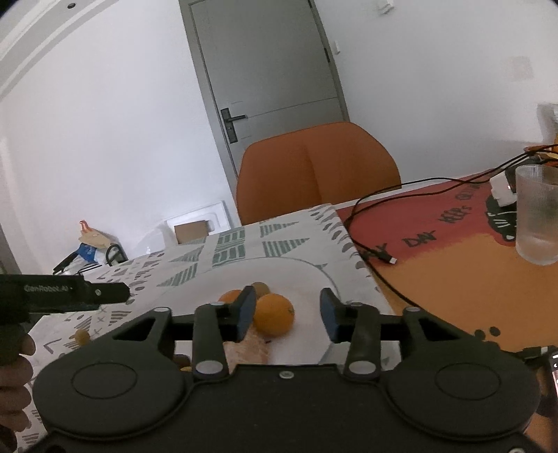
How far back from the lens is the point at (414, 420), in metres? Tell me briefly. The camera is separated from the point at (414, 420) by 0.036 meters.
How far back from the lens is the point at (457, 41), in metres? Tell me briefly. The camera is separated from the point at (457, 41) by 0.472 meters.
How far back from the lens is the point at (256, 53), in metres? Tell me briefly. The camera is separated from the point at (256, 53) by 1.417 meters.
How far back from the lens is the point at (285, 308), in metres? Tell me briefly. The camera is separated from the point at (285, 308) by 0.223 meters.
How far back from the lens is the point at (196, 129), in metres? Tell me briefly. The camera is separated from the point at (196, 129) by 1.566 meters.
